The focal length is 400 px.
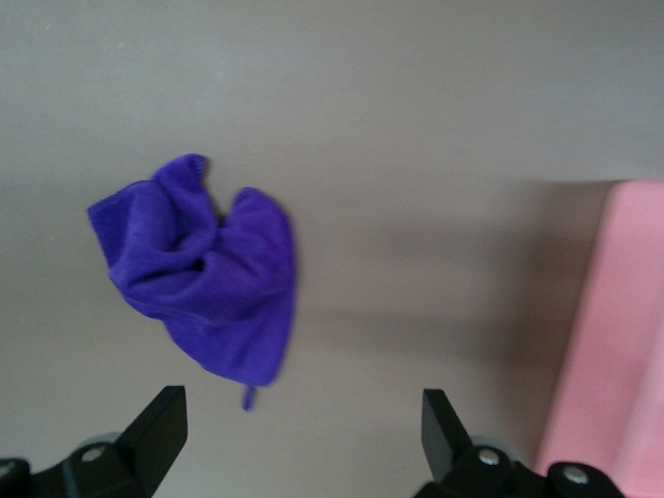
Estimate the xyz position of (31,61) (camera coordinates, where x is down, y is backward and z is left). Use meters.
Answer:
(-0.150, -0.315, 0.240)

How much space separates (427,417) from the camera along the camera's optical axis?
0.454ft

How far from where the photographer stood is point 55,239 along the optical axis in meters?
0.353

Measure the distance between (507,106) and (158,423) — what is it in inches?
12.42

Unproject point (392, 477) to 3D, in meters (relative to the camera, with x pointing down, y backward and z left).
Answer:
(0.231, -0.405, -0.059)

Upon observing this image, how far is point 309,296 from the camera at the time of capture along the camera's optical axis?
14.11 inches

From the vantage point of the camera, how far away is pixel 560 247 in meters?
0.339

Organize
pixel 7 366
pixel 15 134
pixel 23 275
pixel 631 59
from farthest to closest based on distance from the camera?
pixel 7 366
pixel 23 275
pixel 15 134
pixel 631 59

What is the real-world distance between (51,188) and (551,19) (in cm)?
42.4

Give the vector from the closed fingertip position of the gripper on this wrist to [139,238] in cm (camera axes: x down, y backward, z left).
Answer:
(-6.9, -12.8, 13.2)

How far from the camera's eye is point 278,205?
0.339m

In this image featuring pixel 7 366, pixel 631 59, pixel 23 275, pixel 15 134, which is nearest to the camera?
pixel 631 59

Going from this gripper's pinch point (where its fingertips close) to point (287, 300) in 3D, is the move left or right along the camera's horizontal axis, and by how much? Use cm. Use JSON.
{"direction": "left", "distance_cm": 3.0}

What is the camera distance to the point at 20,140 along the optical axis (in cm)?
33.1

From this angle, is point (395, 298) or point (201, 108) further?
point (395, 298)

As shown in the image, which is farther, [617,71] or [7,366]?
[7,366]

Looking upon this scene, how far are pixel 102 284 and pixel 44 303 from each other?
6.1cm

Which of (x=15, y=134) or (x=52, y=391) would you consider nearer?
(x=15, y=134)

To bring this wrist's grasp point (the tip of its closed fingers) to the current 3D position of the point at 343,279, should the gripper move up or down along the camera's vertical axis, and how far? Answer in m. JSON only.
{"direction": "up", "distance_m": 0.034}

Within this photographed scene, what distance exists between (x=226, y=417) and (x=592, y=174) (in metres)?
0.395

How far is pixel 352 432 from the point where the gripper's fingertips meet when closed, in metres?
0.259

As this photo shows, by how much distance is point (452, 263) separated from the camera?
0.346 metres

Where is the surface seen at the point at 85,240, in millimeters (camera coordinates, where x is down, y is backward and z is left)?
(-9, -352, 220)

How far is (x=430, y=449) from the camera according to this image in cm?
13.5

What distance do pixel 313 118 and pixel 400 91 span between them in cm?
7.1

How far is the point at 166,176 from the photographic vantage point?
32.5 cm

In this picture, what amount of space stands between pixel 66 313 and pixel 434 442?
37.1 cm
